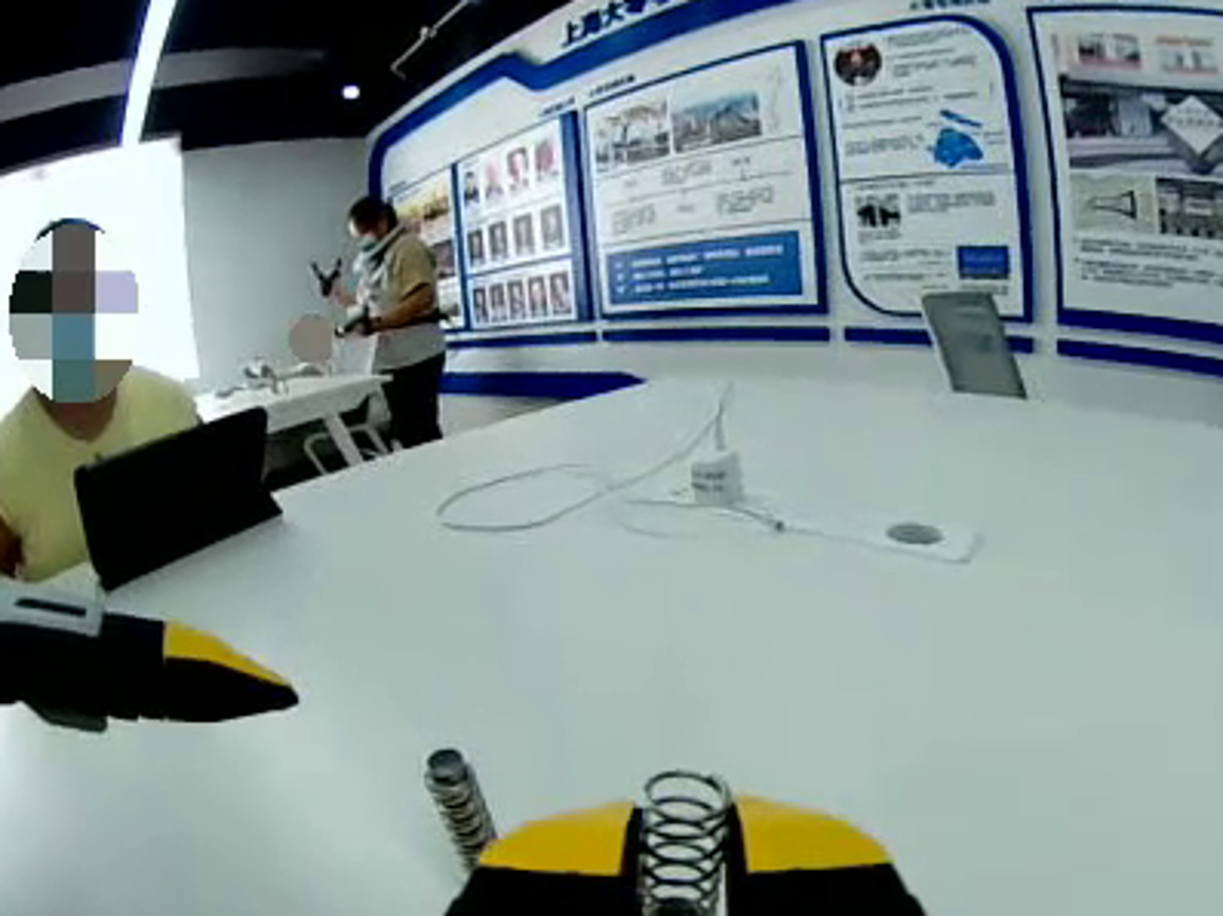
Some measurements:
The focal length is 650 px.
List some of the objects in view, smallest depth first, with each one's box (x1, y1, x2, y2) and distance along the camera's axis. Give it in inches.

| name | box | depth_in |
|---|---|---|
| white power strip | [771, 504, 980, 563] | 17.1 |
| grey laptop | [74, 409, 280, 590] | 19.5 |
| white charger plug | [691, 449, 744, 507] | 20.3 |
| grey laptop | [922, 292, 1026, 400] | 49.3 |

